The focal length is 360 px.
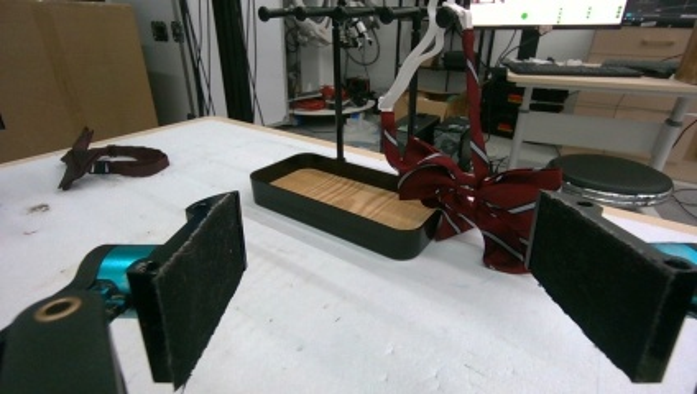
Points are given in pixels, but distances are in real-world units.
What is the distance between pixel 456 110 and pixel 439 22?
2.423 meters

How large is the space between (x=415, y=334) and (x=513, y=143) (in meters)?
1.739

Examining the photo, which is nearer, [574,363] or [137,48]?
[574,363]

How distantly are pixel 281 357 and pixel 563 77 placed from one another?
1377 mm

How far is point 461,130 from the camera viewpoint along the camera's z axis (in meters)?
1.723

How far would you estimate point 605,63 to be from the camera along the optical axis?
1.449m

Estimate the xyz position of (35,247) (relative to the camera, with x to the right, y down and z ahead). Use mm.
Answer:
(-277, 45, 314)

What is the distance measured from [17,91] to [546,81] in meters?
2.047

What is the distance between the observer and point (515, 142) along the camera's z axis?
1741mm

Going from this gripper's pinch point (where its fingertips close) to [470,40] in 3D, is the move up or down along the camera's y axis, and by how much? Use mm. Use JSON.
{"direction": "up", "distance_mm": 115}

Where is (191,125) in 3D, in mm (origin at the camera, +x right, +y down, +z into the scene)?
(-293, -132, 665)

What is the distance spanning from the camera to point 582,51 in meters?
2.126

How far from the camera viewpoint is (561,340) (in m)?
0.225

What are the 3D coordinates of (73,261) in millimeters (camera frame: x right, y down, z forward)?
(-229, 55, 295)

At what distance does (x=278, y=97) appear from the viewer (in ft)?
8.560

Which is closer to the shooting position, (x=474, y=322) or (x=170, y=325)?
(x=170, y=325)

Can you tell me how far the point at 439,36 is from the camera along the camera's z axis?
25.8 cm

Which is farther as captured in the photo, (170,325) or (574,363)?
(574,363)

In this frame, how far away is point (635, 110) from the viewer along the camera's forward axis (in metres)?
1.676

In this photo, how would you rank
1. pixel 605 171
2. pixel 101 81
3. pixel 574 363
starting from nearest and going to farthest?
pixel 574 363, pixel 605 171, pixel 101 81

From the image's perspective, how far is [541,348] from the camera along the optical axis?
21.9cm

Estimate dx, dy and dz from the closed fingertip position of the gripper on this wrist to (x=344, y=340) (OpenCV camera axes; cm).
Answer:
(-1.1, 8.5, 11.3)

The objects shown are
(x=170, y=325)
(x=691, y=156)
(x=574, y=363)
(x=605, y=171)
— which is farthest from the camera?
(x=691, y=156)

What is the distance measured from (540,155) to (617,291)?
259.0 centimetres

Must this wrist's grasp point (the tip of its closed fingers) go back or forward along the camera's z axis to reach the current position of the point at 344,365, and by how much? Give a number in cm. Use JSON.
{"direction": "forward", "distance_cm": 9.7}

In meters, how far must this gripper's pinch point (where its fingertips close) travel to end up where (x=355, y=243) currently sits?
0.209

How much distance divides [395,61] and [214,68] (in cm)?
203.2
